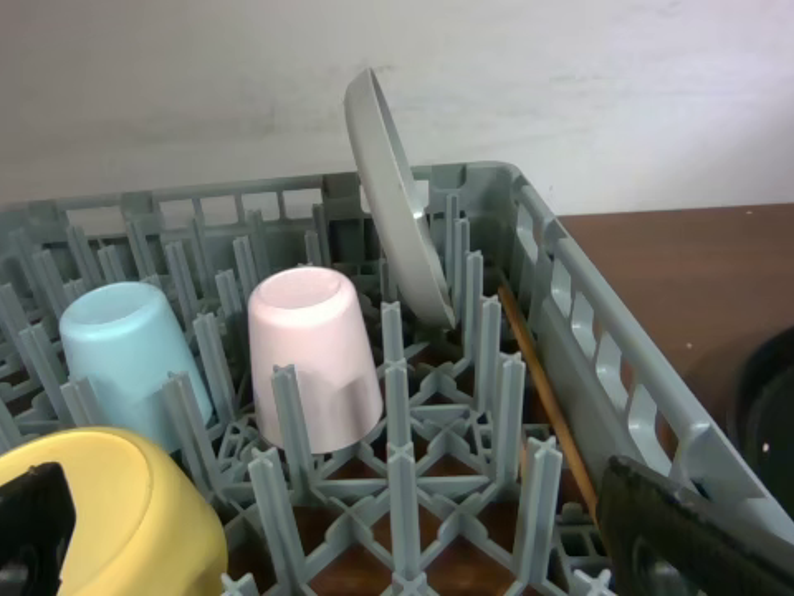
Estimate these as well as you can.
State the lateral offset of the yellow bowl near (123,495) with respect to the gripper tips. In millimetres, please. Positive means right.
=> -80
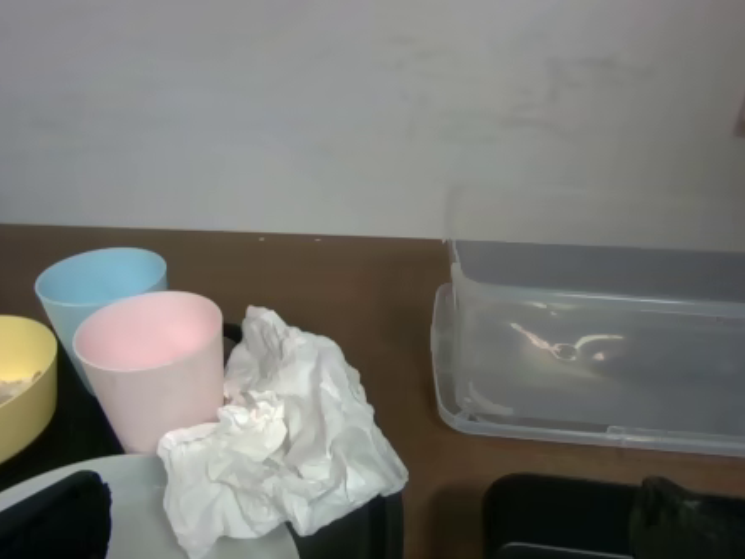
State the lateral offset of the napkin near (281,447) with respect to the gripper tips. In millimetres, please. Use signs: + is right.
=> -45
